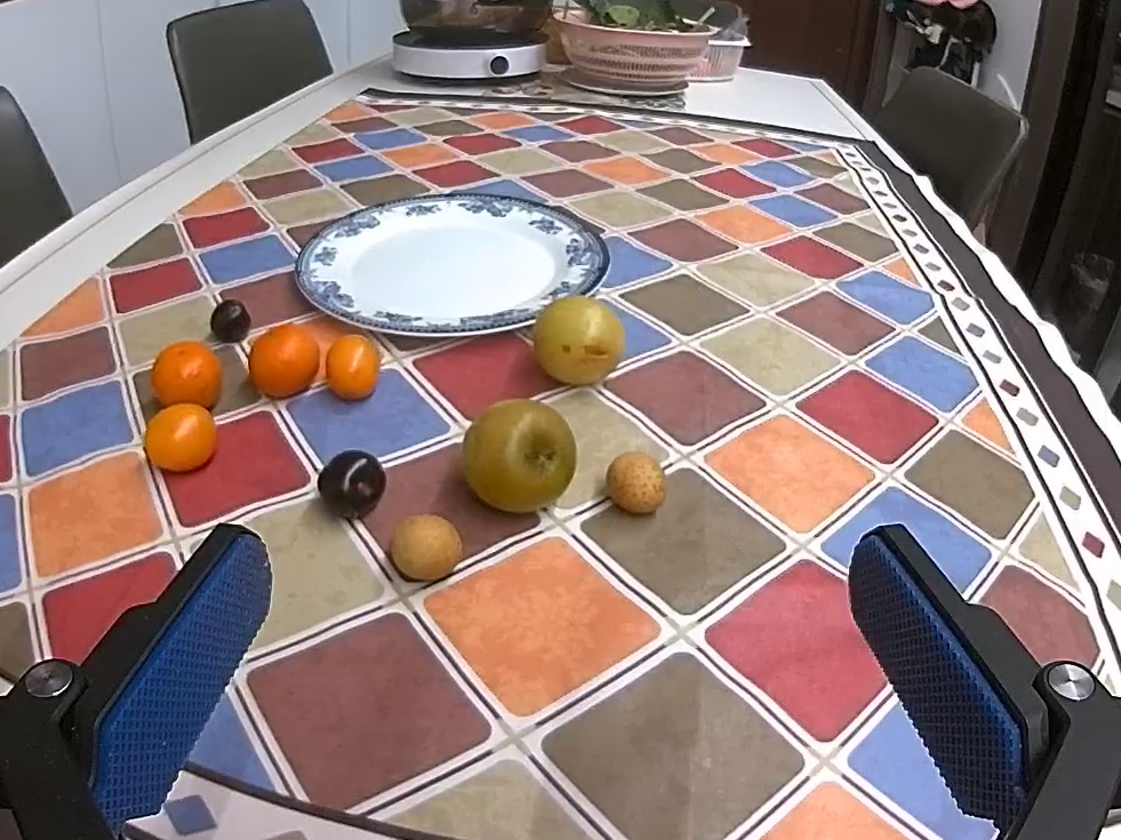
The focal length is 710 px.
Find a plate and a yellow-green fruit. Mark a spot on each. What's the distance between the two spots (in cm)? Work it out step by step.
Plate: pixel (445, 262), depth ≈ 49.9 cm
Yellow-green fruit: pixel (578, 340), depth ≈ 35.8 cm
Difference in the image plane ≈ 10.5 cm
Depth difference = 49.9 - 35.8 = 14.1 cm
Straight-line distance = sqrt(difference in the image plane^2 + depth difference^2) = sqrt(10.5^2 + 14.1^2) = 17.6 cm
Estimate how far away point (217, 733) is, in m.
0.193
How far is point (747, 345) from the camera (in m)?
0.430
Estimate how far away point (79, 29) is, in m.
0.988
